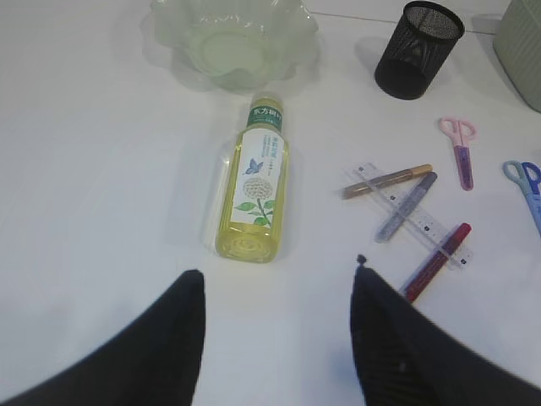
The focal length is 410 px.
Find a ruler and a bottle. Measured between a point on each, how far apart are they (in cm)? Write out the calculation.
Ruler: pixel (427, 230), depth: about 46.6 cm
Bottle: pixel (252, 211), depth: about 37.8 cm
Offset across the image: about 19.3 cm
Depth offset = 46.6 - 37.8 = 8.8 cm
Distance = sqrt(offset across the image^2 + depth offset^2) = sqrt(19.3^2 + 8.8^2) = 21.2 cm
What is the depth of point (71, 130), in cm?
46.5
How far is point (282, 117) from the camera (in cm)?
53.7
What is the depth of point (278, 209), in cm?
39.1
